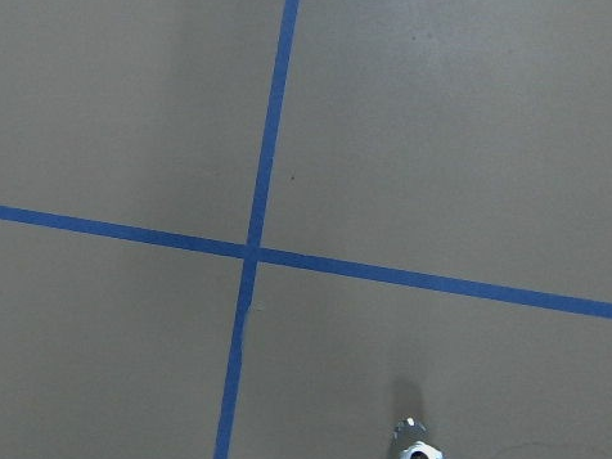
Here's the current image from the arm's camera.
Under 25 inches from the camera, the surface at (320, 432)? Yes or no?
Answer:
yes
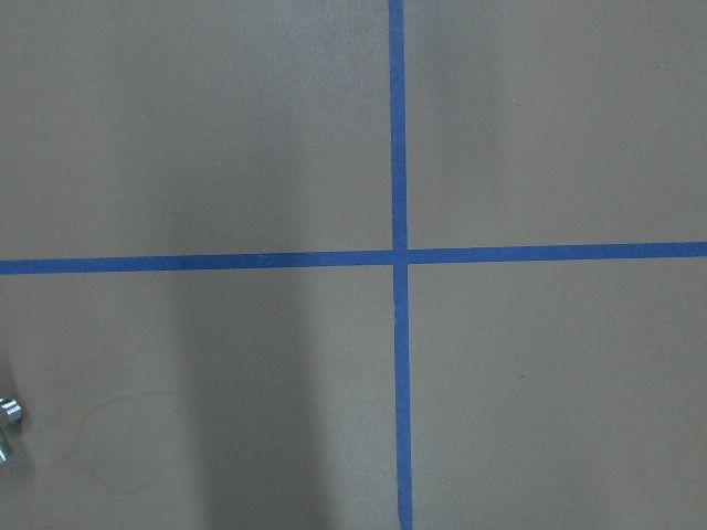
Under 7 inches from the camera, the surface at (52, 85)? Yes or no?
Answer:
no
